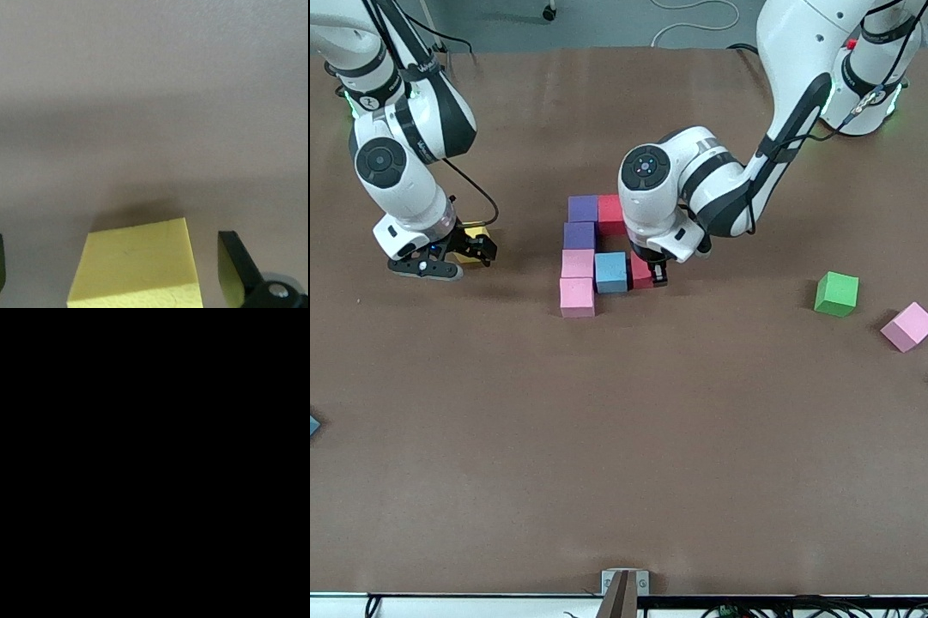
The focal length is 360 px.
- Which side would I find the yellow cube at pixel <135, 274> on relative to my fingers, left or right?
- Right.
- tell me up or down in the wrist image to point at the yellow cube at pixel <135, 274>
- Down.
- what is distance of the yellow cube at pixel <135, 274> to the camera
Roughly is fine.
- Around 18cm.
